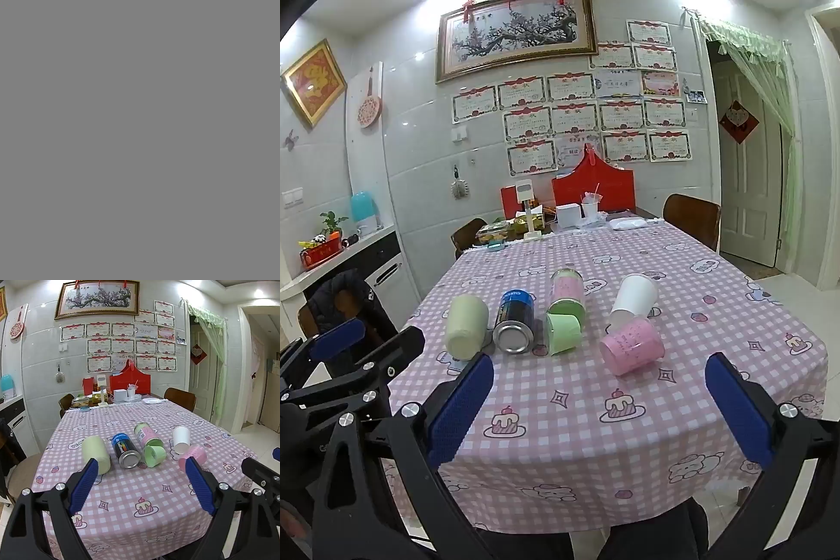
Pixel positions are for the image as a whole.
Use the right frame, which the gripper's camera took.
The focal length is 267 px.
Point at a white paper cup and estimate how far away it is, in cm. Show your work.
Location: (633, 301)
Edge pixels: (616, 299), (649, 311)
Apparent size = sqrt((649 - 616)^2 + (311 - 299)^2) = 35 px
Real size: about 5.7 cm
Depth = focal length * real size / apparent size = 267 * 5.7 / 35 = 43.5 cm
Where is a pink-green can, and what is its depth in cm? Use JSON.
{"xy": [567, 293], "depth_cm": 43.5}
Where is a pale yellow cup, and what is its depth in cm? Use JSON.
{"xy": [467, 326], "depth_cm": 37.8}
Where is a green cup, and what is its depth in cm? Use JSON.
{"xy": [563, 334], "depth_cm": 37.6}
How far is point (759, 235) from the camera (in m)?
2.161
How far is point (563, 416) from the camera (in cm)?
28.9
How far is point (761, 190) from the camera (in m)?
1.987
